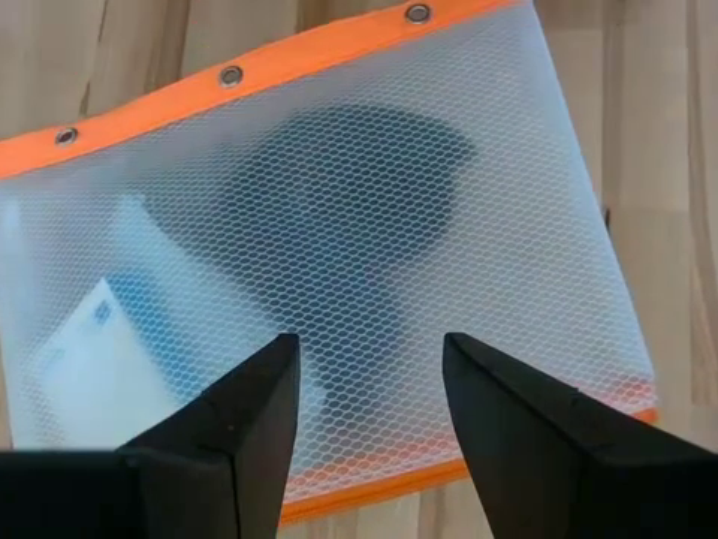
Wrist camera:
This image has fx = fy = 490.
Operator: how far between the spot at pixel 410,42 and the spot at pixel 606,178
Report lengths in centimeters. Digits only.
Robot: 13
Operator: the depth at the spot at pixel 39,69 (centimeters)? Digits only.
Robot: 30
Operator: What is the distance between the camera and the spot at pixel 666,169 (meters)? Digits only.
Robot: 0.27
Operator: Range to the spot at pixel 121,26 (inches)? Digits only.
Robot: 12
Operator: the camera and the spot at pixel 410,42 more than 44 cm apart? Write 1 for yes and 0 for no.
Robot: 0
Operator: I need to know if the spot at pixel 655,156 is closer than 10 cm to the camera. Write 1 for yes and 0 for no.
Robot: 0
